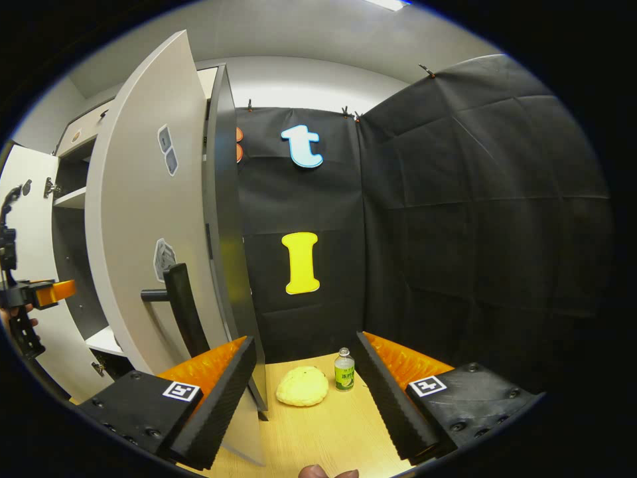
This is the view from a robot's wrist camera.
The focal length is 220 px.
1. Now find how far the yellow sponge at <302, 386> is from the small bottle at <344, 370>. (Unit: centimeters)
15.1cm
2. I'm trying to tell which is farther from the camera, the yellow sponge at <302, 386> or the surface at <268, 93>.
The surface at <268, 93>
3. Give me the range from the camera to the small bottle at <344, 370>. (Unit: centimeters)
57.7cm
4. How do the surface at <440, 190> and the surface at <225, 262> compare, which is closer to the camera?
The surface at <225, 262>
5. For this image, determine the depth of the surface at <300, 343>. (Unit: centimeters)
101.0cm
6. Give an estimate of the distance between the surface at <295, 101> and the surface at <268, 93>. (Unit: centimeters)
17.2cm
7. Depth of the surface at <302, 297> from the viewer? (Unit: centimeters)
102.1cm
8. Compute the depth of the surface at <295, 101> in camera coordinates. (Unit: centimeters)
101.5cm
